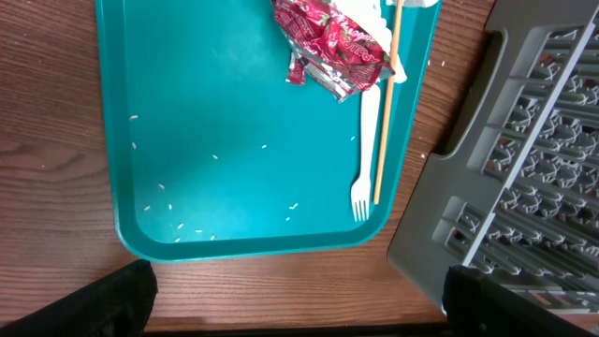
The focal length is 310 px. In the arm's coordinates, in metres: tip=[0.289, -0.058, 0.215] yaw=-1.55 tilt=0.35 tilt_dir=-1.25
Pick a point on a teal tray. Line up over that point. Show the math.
Teal tray: at (194, 52)
Where the gripper would land: (224, 127)
Error right in the picture ~ -0.021 m
Error up in the picture ~ 0.066 m
Picture right, in the arm's axes = (cos(yaw), sin(yaw)) = (cos(-1.55), sin(-1.55)) = (0.021, -1.000)
Picture up, in the arm's axes = (-sin(yaw), cos(yaw)) = (1.000, 0.021)
Move = error right * picture right + error up * picture up = -0.021 * (0.021, -1.000) + 0.066 * (1.000, 0.021) = (0.066, 0.022) m
Goal = tip + move = (0.289, -0.058) + (0.066, 0.022) = (0.355, -0.036) m
Length of the move = sqrt(0.066**2 + 0.022**2) = 0.070 m
Lined up already (within 0.02 m)? 0.070 >= 0.02, so no
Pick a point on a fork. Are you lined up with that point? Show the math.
Fork: at (367, 113)
Where the gripper would land: (224, 127)
Error right in the picture ~ 0.151 m
Error up in the picture ~ 0.007 m
Picture right, in the arm's axes = (cos(yaw), sin(yaw)) = (cos(-1.55), sin(-1.55)) = (0.021, -1.000)
Picture up, in the arm's axes = (-sin(yaw), cos(yaw)) = (1.000, 0.021)
Move = error right * picture right + error up * picture up = 0.151 * (0.021, -1.000) + 0.007 * (1.000, 0.021) = (0.010, -0.151) m
Goal = tip + move = (0.289, -0.058) + (0.010, -0.151) = (0.299, -0.209) m
Length of the move = sqrt(0.010**2 + (-0.151)**2) = 0.151 m
Lined up (within 0.02 m)? 0.151 >= 0.02, so no
